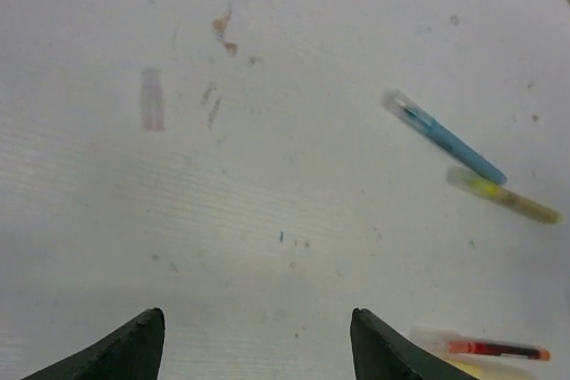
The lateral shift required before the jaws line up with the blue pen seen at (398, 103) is 8.8 centimeters right.
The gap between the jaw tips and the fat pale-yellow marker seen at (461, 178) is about 24.0 centimeters.
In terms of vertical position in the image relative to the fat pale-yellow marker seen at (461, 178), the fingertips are further down.
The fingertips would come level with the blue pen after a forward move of 19.7 centimeters.
